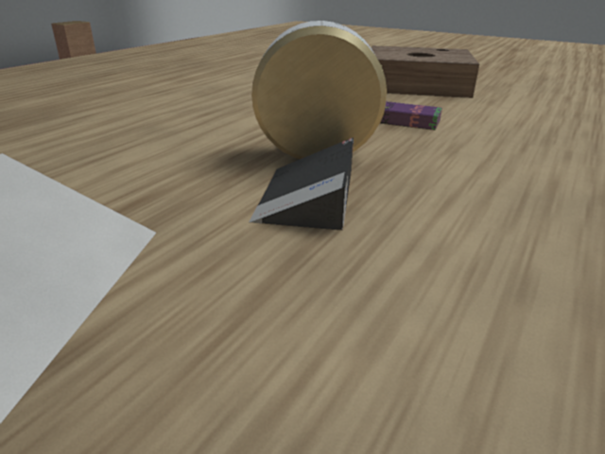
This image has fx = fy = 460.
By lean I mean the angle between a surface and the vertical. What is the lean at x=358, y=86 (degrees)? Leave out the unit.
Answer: 0
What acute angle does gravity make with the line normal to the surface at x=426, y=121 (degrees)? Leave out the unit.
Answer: 90
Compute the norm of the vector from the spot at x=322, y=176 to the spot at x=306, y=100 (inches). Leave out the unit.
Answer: 3
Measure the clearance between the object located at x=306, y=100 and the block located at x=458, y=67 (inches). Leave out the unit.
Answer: 7
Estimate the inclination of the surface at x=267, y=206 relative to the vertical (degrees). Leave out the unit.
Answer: 63
